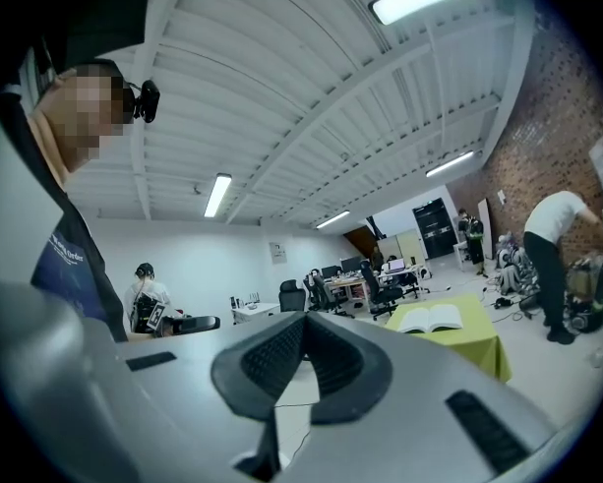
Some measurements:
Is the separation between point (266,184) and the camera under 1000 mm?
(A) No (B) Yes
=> (A) No
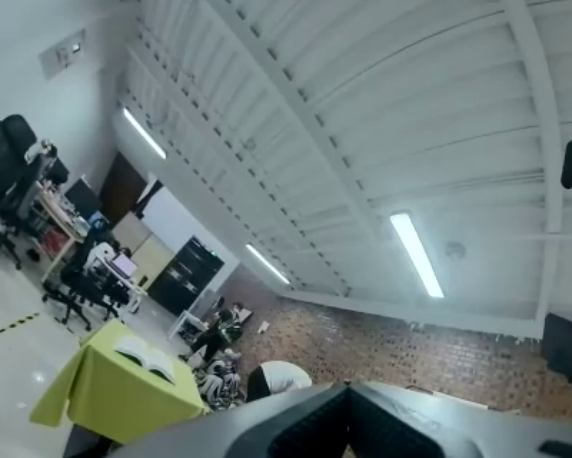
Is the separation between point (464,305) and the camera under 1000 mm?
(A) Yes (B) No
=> (B) No
